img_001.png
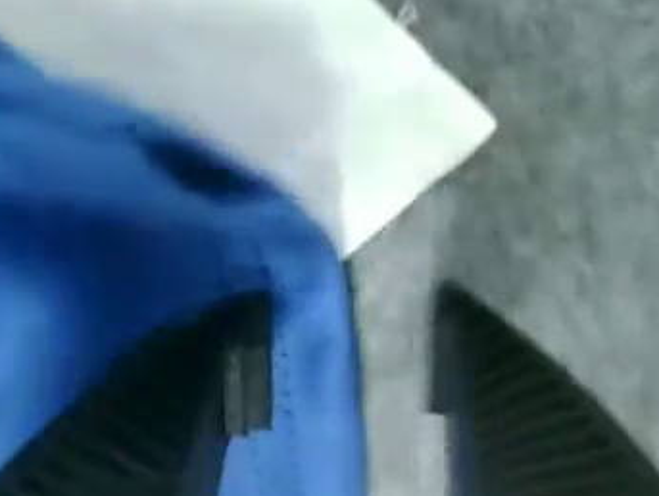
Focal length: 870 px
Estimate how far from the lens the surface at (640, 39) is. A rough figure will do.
Around 106 millimeters.
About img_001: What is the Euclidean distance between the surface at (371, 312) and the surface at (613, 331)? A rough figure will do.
Around 35 millimeters.
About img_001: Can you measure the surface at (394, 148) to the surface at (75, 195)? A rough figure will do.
Around 39 millimeters.
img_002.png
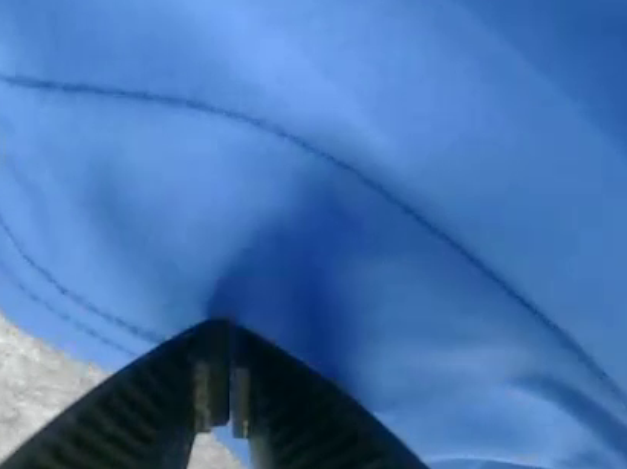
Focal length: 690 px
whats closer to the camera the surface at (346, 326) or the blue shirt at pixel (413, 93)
The blue shirt at pixel (413, 93).
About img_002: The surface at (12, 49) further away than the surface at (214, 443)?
No.
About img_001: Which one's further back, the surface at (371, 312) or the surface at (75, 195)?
The surface at (371, 312).
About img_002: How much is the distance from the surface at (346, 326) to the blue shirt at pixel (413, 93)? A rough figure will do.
Around 43 millimeters.
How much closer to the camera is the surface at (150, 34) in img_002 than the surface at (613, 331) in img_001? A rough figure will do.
33 millimeters.
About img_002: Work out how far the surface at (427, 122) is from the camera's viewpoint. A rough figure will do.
Around 96 millimeters.
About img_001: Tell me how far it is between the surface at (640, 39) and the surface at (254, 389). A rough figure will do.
Around 65 millimeters.
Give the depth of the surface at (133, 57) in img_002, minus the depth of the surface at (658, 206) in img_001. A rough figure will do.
-23 millimeters.
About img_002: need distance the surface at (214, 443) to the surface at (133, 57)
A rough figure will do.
Around 101 millimeters.
